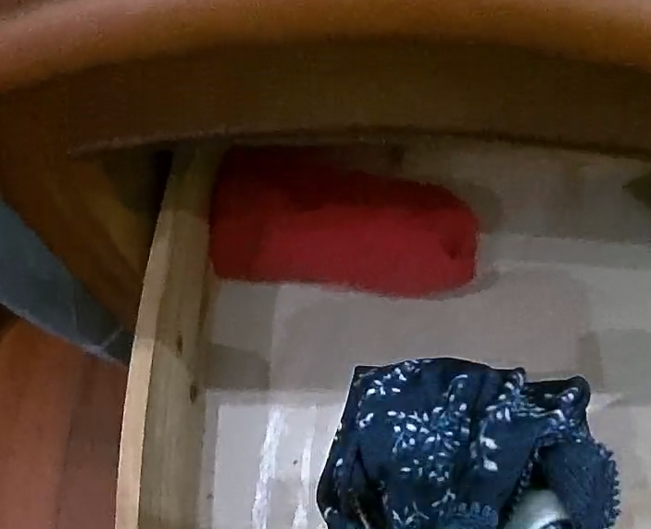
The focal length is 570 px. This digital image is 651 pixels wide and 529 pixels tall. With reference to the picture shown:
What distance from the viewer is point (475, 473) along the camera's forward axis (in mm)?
83

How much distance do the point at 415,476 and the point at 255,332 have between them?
0.687ft

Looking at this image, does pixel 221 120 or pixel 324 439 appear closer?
pixel 221 120

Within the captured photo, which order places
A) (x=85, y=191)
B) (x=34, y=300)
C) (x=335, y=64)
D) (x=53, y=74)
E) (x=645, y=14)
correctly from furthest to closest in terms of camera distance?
(x=34, y=300)
(x=85, y=191)
(x=335, y=64)
(x=53, y=74)
(x=645, y=14)

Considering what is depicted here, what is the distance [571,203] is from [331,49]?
0.727 feet

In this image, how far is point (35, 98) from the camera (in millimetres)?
149

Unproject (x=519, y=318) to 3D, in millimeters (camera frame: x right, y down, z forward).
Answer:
(99, 26, 280)

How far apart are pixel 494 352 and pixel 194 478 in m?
0.157

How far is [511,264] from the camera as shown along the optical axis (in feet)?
0.967

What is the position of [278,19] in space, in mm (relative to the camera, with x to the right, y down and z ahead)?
(-10, -43, 94)

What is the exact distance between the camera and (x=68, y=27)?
3.71 inches

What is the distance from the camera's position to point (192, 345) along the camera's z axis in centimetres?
26.0

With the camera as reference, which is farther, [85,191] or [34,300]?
[34,300]

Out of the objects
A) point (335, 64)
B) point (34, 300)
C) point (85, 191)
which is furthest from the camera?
point (34, 300)

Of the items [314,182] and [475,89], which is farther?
[314,182]

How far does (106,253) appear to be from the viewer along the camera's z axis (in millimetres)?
233

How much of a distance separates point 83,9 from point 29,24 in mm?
12

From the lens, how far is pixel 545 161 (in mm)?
324

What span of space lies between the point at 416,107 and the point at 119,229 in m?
0.135

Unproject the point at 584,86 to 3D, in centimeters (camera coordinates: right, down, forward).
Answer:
(6.6, -5.1, 13.8)

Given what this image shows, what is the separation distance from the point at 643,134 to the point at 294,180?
16.9 centimetres

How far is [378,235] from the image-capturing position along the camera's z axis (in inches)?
10.44

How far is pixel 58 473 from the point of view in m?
0.530
